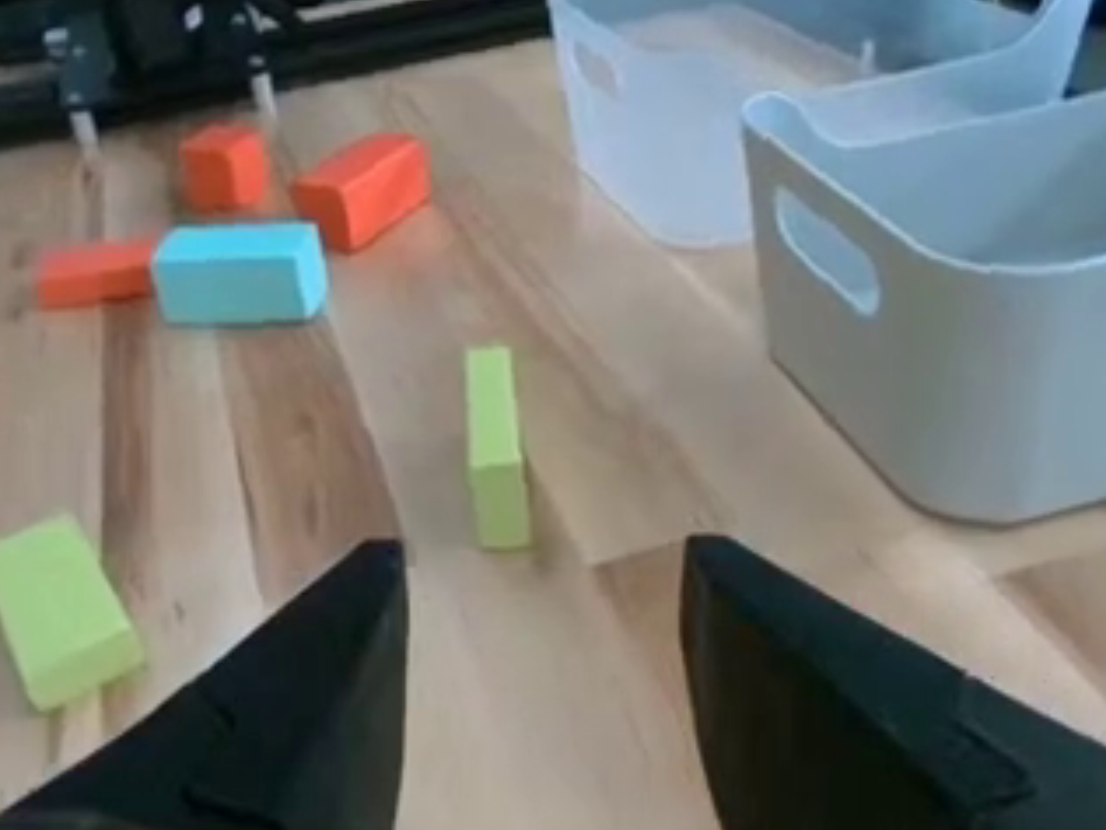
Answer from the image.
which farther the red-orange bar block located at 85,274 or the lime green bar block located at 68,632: The red-orange bar block.
